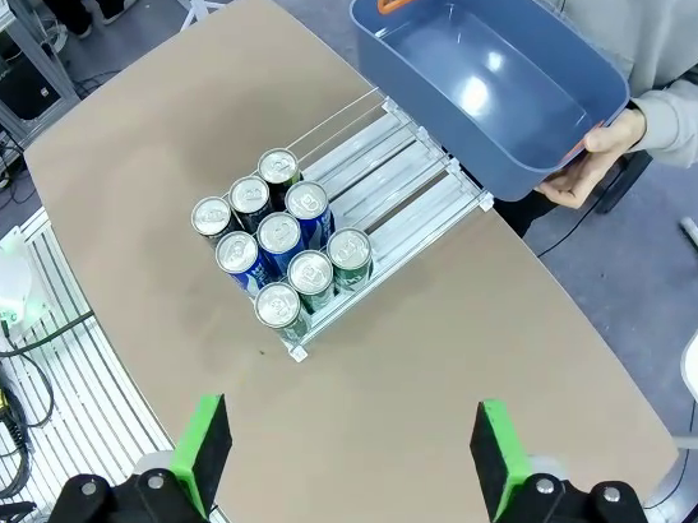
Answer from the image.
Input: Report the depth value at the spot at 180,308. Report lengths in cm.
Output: 65.3
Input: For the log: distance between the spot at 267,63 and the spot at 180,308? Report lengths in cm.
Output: 46.1
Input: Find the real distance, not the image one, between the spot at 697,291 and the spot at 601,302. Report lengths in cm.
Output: 53.2
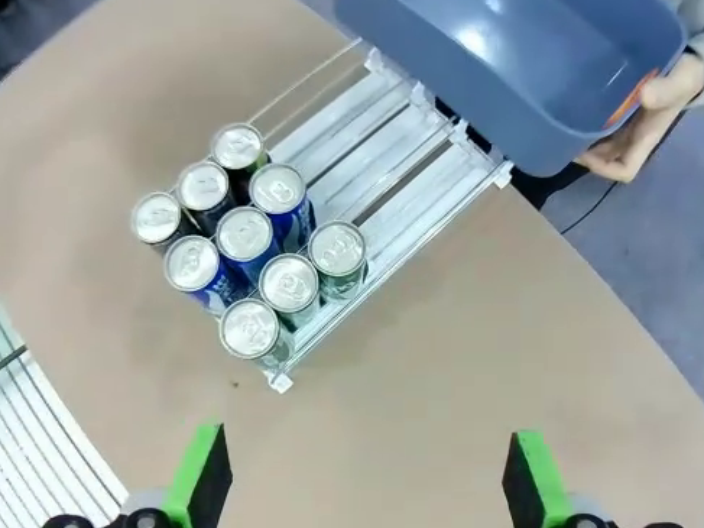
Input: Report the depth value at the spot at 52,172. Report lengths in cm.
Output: 63.2
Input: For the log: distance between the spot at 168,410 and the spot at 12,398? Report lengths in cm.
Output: 35.1
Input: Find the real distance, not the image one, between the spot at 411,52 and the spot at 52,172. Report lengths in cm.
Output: 51.8
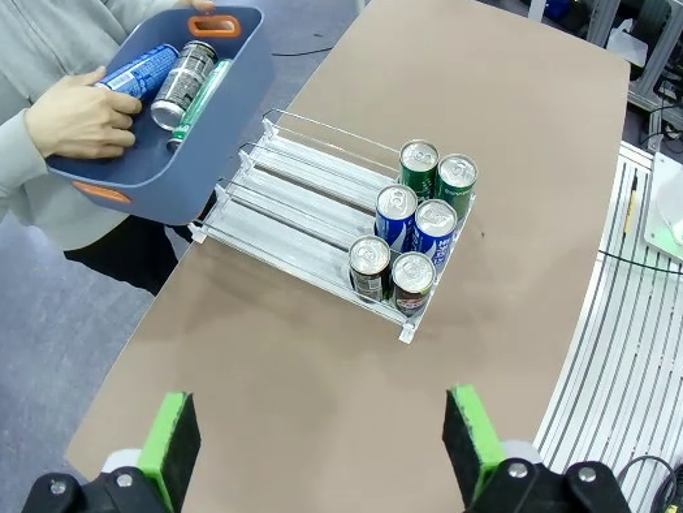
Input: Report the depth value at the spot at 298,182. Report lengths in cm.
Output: 75.8
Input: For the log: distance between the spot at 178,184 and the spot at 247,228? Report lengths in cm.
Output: 27.2
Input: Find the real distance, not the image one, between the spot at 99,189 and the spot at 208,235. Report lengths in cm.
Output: 27.9
